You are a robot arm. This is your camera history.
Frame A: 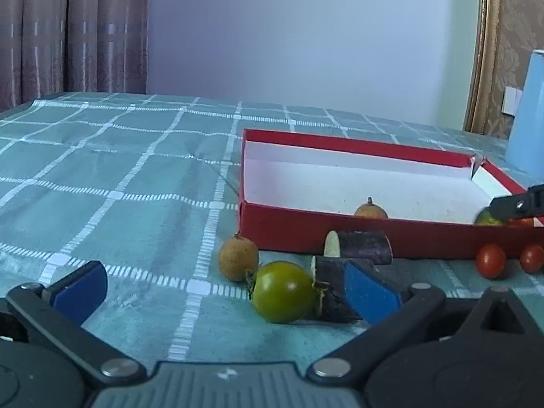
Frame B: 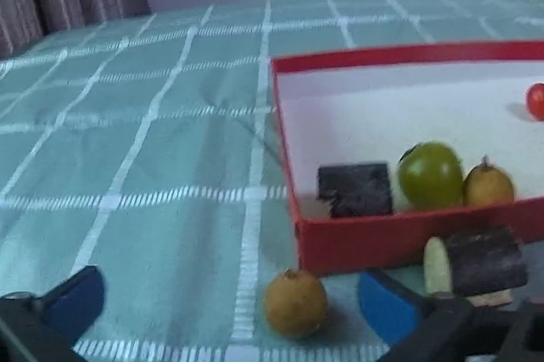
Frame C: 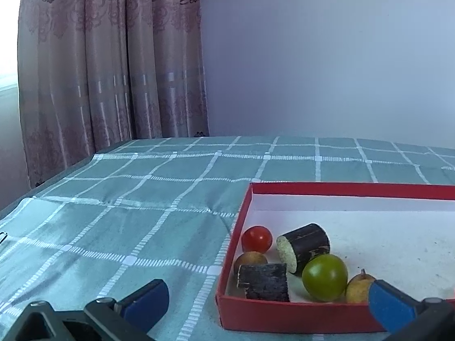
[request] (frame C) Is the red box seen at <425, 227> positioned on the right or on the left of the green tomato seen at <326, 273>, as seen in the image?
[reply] right
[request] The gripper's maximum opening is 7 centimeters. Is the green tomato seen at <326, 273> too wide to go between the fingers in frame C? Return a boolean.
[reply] false
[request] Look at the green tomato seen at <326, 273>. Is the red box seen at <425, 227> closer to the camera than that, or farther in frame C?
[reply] farther
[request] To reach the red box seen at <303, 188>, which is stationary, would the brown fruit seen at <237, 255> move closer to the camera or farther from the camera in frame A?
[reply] farther
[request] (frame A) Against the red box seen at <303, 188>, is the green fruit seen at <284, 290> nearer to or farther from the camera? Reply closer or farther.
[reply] closer
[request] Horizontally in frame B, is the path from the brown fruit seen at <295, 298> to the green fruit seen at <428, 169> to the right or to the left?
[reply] right
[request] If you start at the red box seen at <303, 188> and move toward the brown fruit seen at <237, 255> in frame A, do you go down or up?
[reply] down
